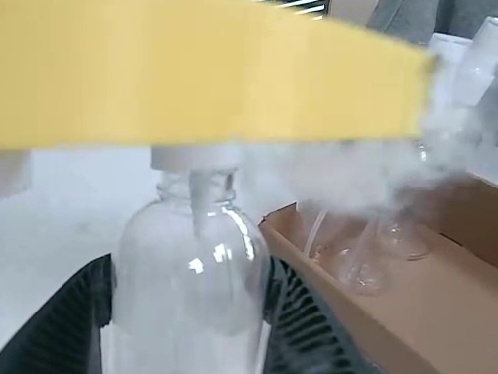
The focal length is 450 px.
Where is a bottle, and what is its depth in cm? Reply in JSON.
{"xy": [190, 260], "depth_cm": 12.1}
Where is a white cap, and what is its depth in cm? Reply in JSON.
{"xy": [212, 156], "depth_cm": 11.4}
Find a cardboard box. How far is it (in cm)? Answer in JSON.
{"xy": [426, 334], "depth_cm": 26.2}
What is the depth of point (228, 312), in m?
0.126
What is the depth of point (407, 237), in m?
0.319
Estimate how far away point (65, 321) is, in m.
0.102
